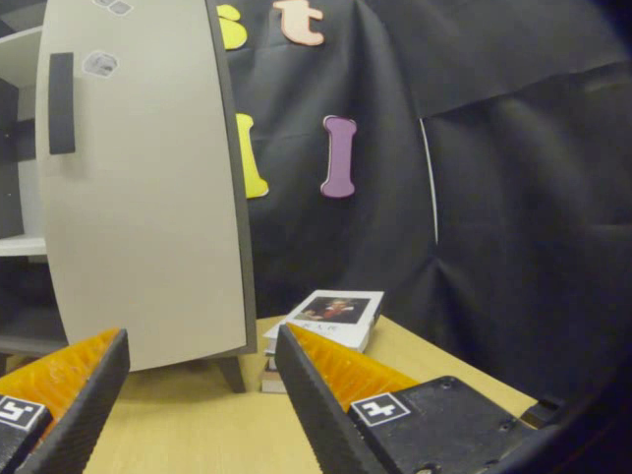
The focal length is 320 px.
- Estimate the camera's range to the spot at column 86, row 245. Measure in m. Answer in JSON.
- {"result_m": 0.312}
- Report the depth value at the spot at column 7, row 218. Measure in m. Answer in JSON.
- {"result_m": 0.460}
- Camera-to-spot at column 344, row 36 range? Measure in m. Answer in JSON.
- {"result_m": 0.989}
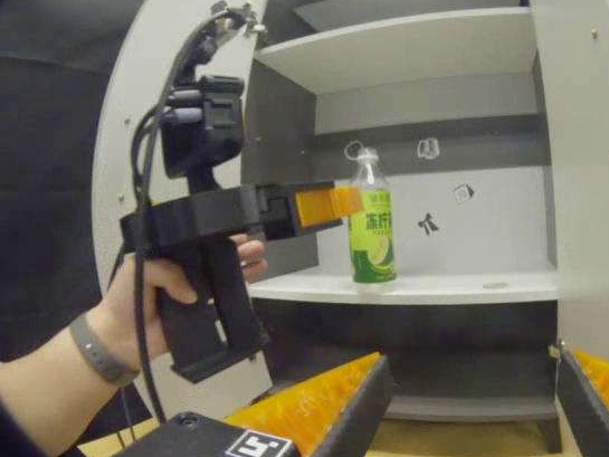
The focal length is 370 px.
- Estimate the camera's range to the spot at column 508, row 184. Measure in m. Answer in JSON.
- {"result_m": 0.641}
- Report the depth value at the spot at column 416, row 361. Measure in m. Answer in JSON.
- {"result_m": 0.696}
- Camera-to-spot at column 516, row 401 range? Measure in m. Answer in JSON.
- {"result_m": 0.426}
